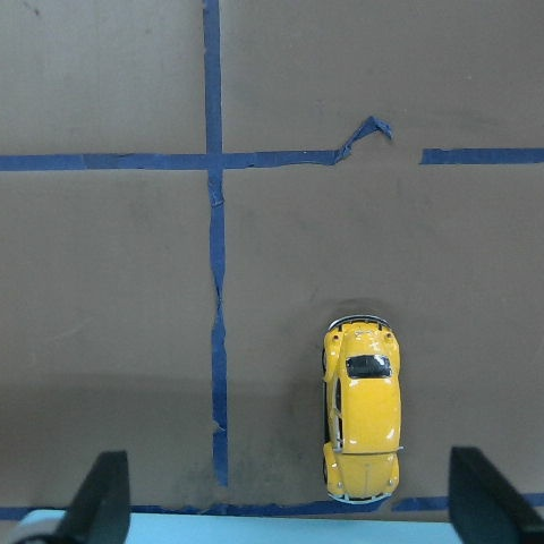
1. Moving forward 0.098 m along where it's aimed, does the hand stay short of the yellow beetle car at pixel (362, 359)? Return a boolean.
true
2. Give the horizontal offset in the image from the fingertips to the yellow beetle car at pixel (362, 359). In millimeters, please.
58 mm right
